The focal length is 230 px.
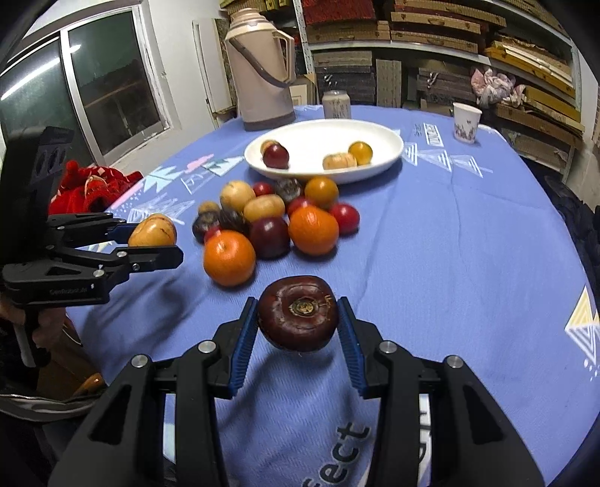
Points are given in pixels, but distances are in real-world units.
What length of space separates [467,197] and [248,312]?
0.989 feet

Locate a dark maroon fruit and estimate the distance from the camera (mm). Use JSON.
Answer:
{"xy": [298, 318], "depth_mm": 105}

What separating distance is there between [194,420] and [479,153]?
0.550 meters

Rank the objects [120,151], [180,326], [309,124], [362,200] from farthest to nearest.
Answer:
[120,151] → [309,124] → [362,200] → [180,326]

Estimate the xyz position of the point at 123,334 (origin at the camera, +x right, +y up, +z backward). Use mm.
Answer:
(-174, -89, -171)

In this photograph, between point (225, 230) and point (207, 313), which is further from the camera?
point (225, 230)

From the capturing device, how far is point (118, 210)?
1.238ft

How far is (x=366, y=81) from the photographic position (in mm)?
1127

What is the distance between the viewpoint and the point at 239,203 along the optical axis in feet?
0.825

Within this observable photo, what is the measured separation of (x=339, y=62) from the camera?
110.1 centimetres

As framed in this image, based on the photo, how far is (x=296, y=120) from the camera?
59.7 cm

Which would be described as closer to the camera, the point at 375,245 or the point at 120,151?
the point at 375,245

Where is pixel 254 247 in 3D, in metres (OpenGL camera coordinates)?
(-0.038, 0.000, -0.209)

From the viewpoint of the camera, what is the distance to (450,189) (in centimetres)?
25.9

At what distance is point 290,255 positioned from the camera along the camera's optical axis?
0.220 metres

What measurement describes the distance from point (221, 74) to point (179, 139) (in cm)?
62.3

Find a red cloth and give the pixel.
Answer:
(90,185)

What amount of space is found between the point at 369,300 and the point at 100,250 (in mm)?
418

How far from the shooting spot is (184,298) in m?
0.199
